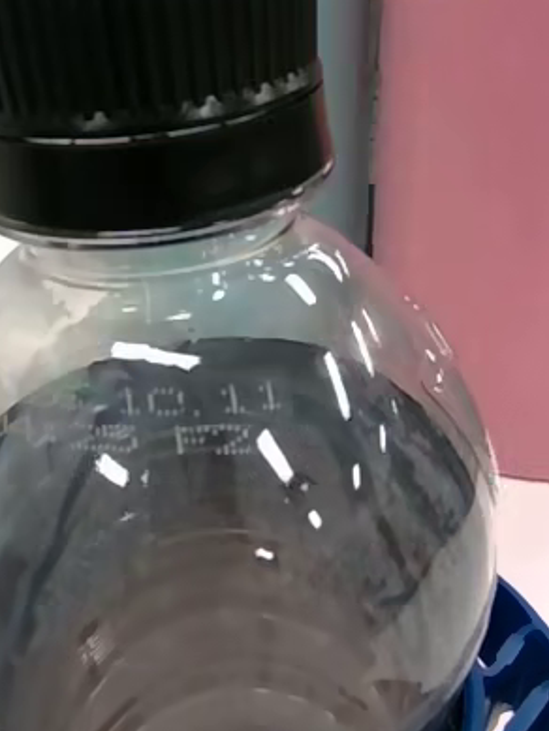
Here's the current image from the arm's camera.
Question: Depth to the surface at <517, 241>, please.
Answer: Looks like 11.4 inches.

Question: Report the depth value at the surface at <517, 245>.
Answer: Roughly 11.4 inches.

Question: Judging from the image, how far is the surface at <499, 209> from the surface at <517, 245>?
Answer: Around 0.6 inches.

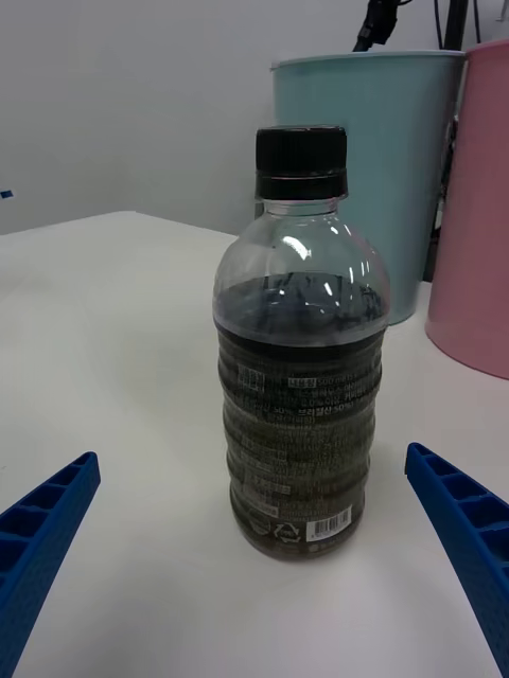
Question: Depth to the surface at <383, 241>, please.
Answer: Looks like 14.0 inches.

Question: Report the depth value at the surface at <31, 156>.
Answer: Roughly 46.9 inches.

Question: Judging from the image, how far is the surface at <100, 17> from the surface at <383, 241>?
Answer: Around 52.0 inches.

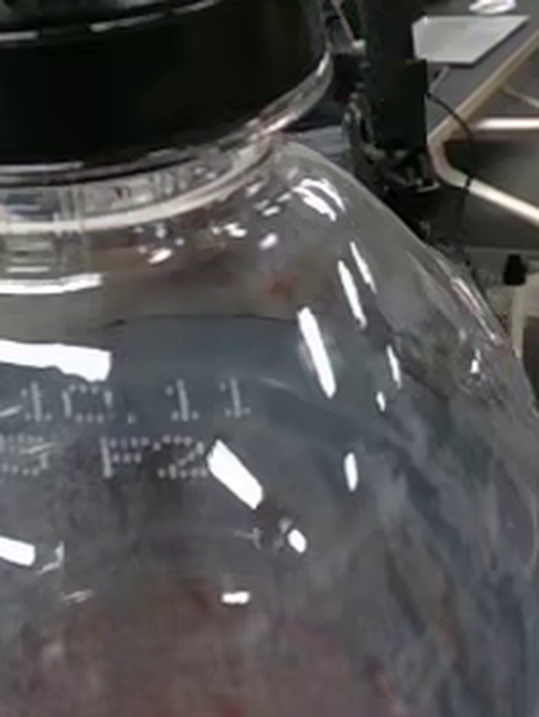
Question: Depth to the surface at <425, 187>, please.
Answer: Looks like 26.1 inches.

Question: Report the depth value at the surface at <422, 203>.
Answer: Roughly 26.3 inches.

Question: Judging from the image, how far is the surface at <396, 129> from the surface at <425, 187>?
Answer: Around 1.9 inches.

